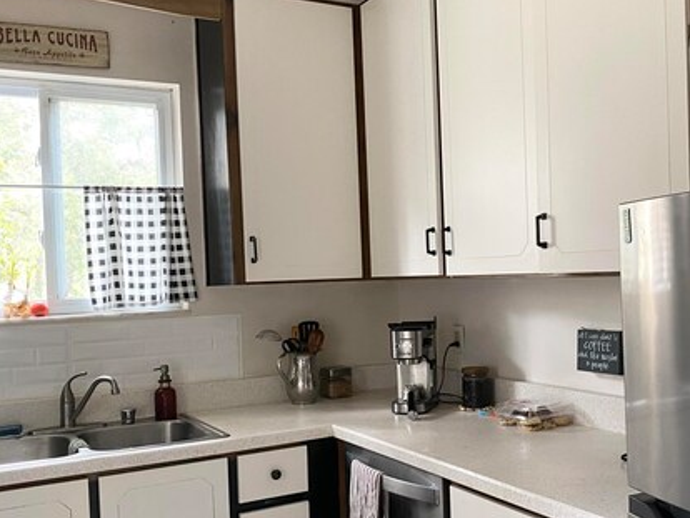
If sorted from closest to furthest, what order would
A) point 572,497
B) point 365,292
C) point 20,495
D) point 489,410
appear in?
point 572,497
point 20,495
point 489,410
point 365,292

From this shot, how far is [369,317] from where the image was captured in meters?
3.17

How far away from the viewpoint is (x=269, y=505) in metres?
2.35

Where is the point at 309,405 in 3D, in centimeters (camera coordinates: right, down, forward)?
(-13, 54, 284)

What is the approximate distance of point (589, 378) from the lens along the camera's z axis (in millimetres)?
2246

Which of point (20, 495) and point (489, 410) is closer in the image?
point (20, 495)

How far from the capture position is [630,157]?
5.53 ft

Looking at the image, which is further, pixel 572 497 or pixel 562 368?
pixel 562 368

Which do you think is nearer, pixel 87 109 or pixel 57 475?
pixel 57 475

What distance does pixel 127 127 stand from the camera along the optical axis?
9.38 feet

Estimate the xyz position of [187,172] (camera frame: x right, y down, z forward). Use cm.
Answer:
(-58, -32, 288)

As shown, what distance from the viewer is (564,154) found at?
1.88 meters

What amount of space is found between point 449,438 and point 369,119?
1216 mm

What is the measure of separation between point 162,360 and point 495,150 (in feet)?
4.72

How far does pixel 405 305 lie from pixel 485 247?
105cm

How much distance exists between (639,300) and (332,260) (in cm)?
155

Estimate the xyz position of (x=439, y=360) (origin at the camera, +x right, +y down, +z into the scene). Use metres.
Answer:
(0.37, 0.39, 2.94)

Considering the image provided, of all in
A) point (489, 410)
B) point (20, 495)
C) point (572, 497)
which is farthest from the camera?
point (489, 410)

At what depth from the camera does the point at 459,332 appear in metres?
2.85

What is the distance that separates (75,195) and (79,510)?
113 cm

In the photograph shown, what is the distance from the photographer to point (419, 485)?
6.47ft

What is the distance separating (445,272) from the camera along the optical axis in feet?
7.84

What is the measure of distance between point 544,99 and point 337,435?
120cm
